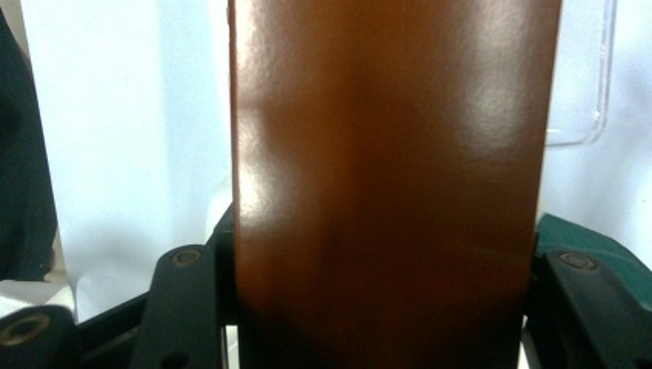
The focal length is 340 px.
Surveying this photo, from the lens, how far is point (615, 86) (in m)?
0.22

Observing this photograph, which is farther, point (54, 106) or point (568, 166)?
point (568, 166)

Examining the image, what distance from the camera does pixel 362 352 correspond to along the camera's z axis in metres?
0.07

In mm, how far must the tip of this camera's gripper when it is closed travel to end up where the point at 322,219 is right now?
46

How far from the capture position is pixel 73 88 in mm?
198

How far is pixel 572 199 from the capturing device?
0.774 ft

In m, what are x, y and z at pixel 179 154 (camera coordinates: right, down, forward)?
(-0.092, -0.019, 0.209)

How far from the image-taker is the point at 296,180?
66 mm

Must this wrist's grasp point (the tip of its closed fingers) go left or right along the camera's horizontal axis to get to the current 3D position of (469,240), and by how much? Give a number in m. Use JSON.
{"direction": "right", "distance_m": 0.020}

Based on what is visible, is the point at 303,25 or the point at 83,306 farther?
the point at 83,306

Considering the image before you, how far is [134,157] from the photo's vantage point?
20.8 cm

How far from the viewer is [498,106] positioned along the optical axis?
0.06 m

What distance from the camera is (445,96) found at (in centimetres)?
6.2

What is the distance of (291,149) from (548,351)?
0.215ft

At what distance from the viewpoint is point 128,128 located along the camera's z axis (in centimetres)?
20.4

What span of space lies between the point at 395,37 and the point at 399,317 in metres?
0.06

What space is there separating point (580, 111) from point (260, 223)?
9.73 inches

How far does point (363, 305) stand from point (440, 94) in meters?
0.04

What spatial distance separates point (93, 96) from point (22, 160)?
13.5 centimetres

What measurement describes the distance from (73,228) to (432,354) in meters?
0.23

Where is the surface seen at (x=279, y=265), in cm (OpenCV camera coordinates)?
(-1.0, 1.7, 7.0)

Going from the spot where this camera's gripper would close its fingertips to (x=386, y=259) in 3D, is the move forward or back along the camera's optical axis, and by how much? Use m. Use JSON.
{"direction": "back", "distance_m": 0.044}

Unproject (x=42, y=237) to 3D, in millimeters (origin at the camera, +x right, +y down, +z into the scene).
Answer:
(-238, 45, 279)

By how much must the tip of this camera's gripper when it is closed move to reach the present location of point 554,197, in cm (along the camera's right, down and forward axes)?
(15.3, 0.3, 12.2)

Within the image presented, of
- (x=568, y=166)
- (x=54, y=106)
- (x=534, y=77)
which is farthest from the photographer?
(x=568, y=166)

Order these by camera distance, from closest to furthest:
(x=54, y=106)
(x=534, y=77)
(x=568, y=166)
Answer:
(x=534, y=77), (x=54, y=106), (x=568, y=166)

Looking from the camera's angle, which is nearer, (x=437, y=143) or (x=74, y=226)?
(x=437, y=143)
